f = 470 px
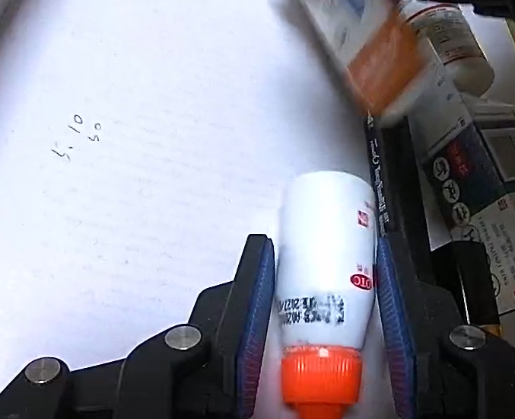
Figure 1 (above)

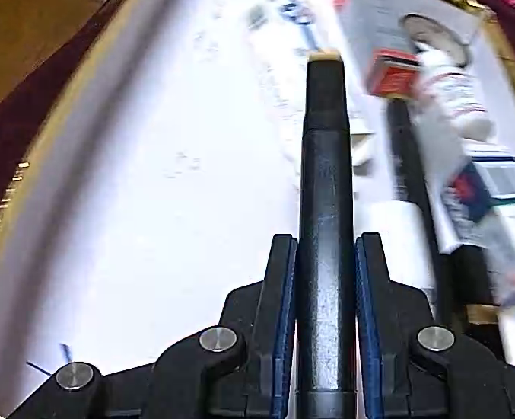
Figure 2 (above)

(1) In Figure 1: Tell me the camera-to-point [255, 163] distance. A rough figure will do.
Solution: 142 millimetres.
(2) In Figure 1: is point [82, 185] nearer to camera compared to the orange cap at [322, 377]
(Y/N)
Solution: N.
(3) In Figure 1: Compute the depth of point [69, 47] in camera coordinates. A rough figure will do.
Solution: 133 millimetres.
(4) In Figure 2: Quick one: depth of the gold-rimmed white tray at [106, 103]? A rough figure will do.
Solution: 191 millimetres.
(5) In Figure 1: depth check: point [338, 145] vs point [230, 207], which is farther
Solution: Point [338, 145].
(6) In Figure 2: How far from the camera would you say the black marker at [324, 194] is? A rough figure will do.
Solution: 122 millimetres.
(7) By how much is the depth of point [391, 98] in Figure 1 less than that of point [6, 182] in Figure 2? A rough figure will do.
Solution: 22 millimetres.
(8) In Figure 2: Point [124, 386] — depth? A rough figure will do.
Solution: 79 millimetres.
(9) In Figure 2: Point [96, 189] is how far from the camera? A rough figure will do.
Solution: 172 millimetres.
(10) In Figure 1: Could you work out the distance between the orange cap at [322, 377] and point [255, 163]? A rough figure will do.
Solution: 69 millimetres.
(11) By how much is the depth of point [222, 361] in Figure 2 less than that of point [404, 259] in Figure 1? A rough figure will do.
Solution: 21 millimetres.
